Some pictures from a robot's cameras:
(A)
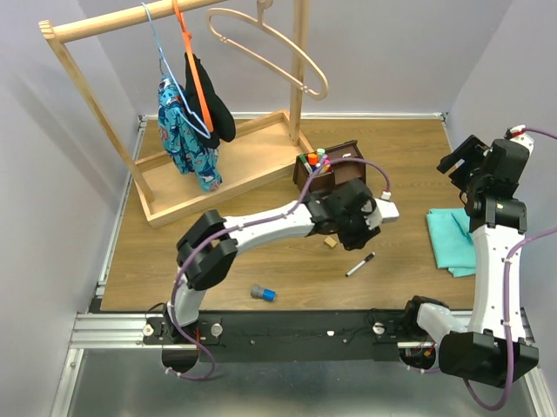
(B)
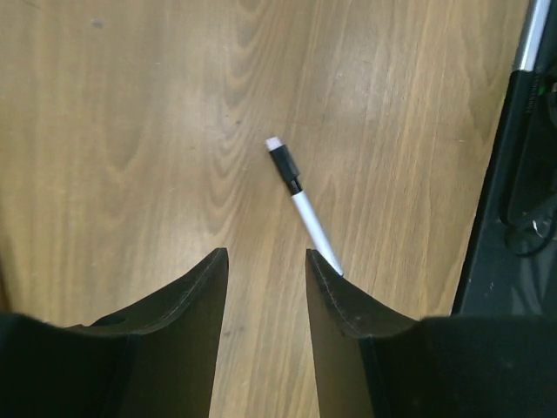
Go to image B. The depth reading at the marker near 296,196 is 233 mm.
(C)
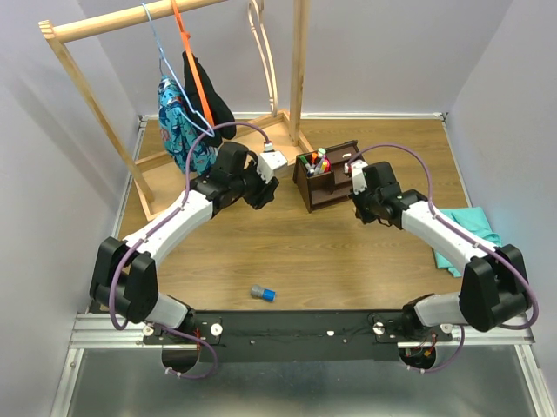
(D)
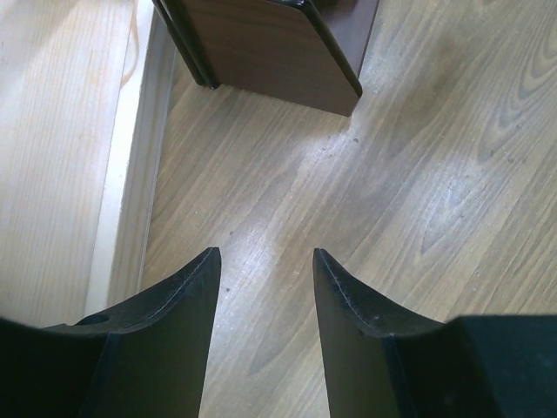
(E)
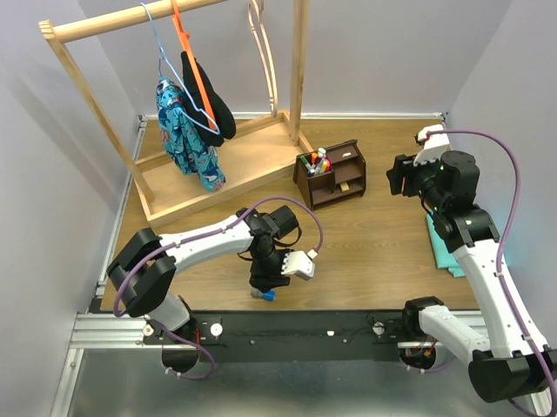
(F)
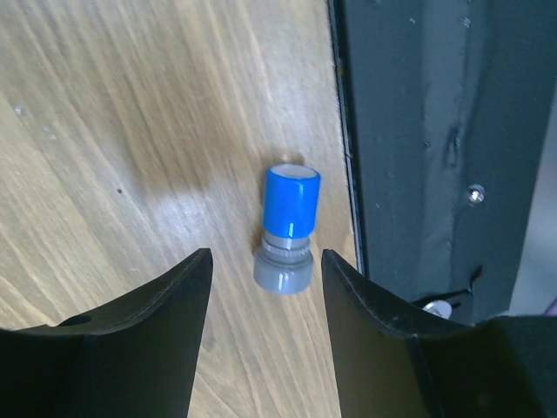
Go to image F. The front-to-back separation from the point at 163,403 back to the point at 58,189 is 72 mm.
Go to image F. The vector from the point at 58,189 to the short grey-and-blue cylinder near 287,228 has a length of 110 mm.
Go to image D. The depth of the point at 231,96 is 302 mm.
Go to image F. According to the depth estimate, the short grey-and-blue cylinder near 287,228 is 168 mm from the camera.
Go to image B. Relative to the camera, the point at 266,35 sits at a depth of 227 mm.
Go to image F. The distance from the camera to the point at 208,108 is 158 mm.
